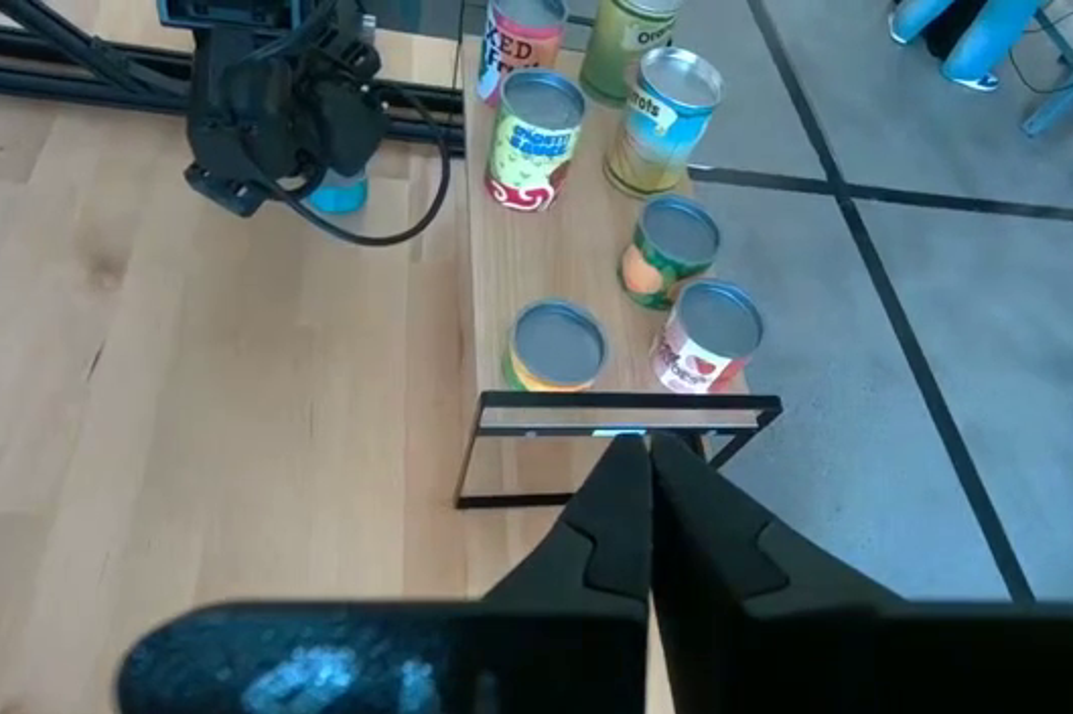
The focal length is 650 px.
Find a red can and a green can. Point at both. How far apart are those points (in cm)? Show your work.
Red can: pixel (526, 39), depth ~ 52.1 cm
Green can: pixel (670, 254), depth ~ 45.2 cm
Gap in the image plane ~ 21.2 cm
Depth gap = 52.1 - 45.2 = 6.9 cm
Total distance = sqrt(gap in the image plane**2 + depth gap**2) = sqrt(21.2**2 + 6.9**2) = 22.3 cm
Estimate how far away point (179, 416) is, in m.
0.509
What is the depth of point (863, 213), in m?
2.298
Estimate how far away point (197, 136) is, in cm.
44.8
